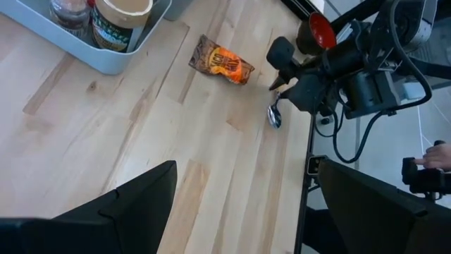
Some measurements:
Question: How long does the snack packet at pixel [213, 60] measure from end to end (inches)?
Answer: I'd guess 4.5 in.

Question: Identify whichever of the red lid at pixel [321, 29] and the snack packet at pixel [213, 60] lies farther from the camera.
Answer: The more distant is the red lid.

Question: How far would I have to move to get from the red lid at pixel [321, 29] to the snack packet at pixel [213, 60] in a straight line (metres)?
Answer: Best guess: 0.361 m.

